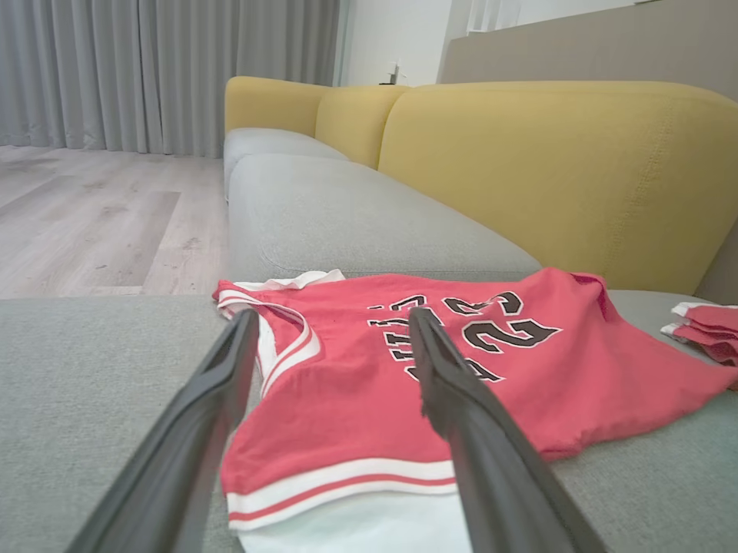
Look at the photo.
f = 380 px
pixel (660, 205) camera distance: 665mm.
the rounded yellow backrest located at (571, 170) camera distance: 755mm.
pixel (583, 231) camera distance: 729mm.
